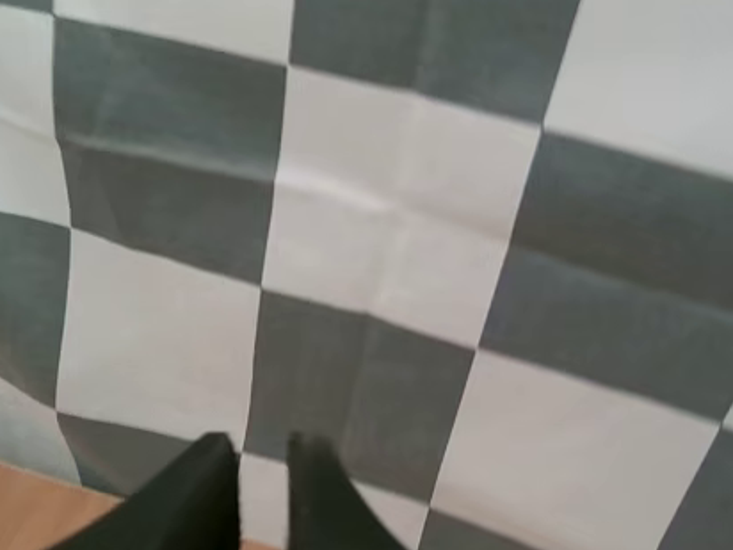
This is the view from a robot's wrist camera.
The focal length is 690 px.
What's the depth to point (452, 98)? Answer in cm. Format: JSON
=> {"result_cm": 39.8}
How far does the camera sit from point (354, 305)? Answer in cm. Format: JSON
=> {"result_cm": 48.0}
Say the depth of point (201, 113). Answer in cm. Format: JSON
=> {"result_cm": 44.2}
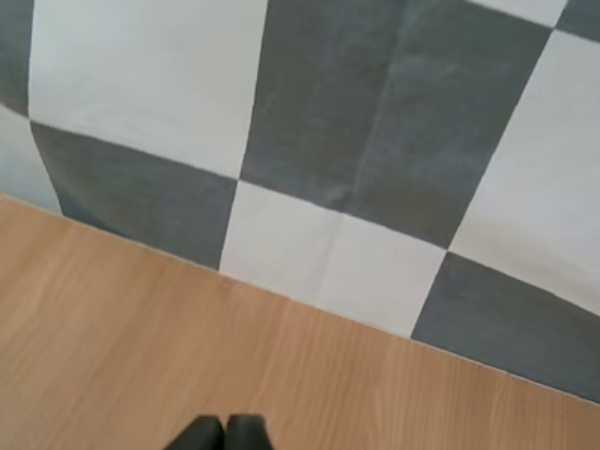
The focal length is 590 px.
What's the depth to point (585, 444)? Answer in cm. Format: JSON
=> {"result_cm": 40.3}
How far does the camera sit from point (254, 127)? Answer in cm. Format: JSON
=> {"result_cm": 40.3}
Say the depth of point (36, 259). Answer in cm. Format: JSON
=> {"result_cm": 43.6}
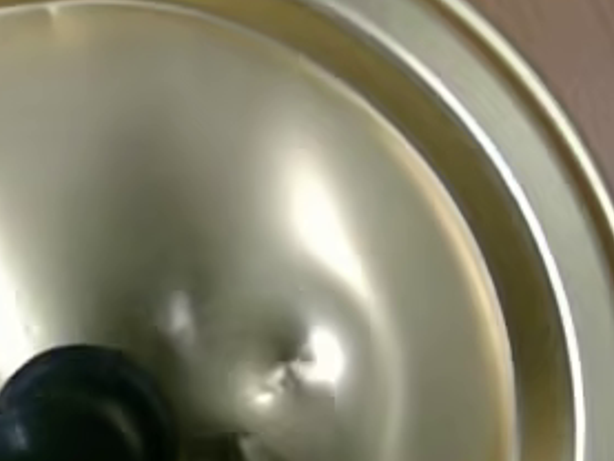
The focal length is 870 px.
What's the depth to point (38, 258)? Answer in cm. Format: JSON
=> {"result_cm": 14.4}
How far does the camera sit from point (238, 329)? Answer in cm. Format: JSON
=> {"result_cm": 14.8}
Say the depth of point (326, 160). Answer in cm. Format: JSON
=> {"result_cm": 15.1}
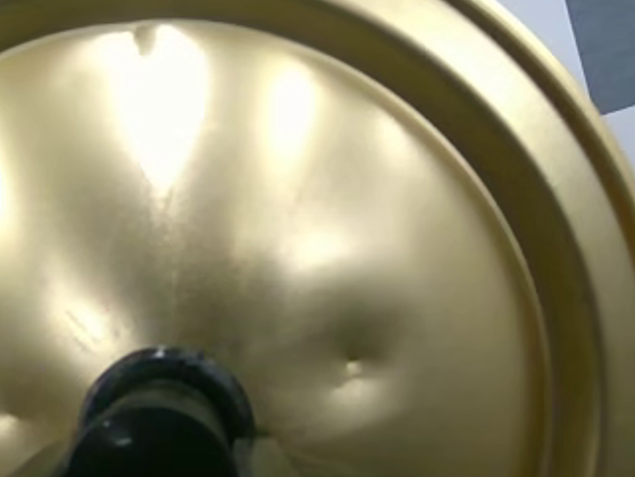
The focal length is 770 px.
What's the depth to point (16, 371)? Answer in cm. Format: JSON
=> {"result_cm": 14.6}
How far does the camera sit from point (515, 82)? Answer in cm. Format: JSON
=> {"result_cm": 15.2}
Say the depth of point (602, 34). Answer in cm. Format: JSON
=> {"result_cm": 60.2}
